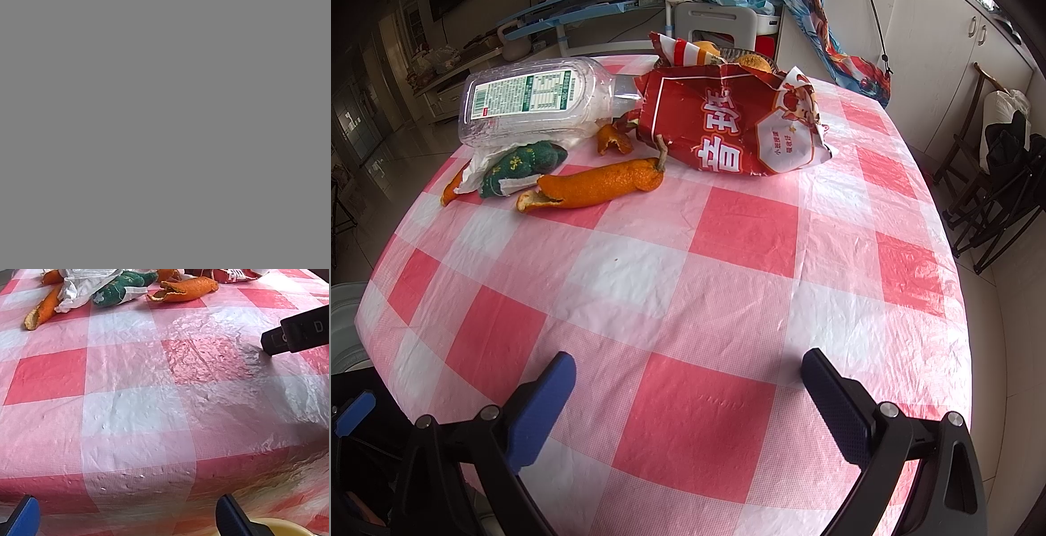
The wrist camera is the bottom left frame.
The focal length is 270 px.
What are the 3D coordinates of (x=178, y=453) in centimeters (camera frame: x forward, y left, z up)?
(13.4, -0.7, -2.6)

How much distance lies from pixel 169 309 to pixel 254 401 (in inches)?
5.20

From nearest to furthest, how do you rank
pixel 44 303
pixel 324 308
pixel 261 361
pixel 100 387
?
1. pixel 324 308
2. pixel 100 387
3. pixel 261 361
4. pixel 44 303

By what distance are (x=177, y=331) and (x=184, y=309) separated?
0.144ft

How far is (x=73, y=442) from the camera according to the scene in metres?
0.14

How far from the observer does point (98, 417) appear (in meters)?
0.15

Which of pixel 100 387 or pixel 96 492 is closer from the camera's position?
pixel 96 492

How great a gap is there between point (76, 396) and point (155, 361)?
60 mm

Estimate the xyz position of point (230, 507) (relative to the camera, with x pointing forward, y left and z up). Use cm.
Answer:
(10.0, -2.8, -4.2)

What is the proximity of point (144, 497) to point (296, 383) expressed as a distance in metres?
0.13

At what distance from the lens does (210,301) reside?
0.26 m

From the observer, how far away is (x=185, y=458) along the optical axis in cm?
13.3

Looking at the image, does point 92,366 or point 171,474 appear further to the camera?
point 92,366

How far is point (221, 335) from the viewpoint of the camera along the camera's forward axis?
21.6 centimetres

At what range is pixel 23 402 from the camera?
6.15 inches

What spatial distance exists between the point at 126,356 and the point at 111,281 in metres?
0.10

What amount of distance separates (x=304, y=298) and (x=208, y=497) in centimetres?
28.3

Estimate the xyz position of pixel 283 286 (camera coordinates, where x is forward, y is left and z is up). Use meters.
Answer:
(0.314, -0.168, 0.160)

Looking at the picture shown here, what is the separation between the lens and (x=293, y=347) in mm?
150

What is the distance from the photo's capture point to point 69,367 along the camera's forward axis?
18.2 centimetres

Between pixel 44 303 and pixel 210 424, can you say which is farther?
pixel 44 303

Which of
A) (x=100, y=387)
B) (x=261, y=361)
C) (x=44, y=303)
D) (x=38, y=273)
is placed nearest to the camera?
(x=100, y=387)

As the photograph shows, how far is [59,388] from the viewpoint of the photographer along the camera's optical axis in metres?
0.17
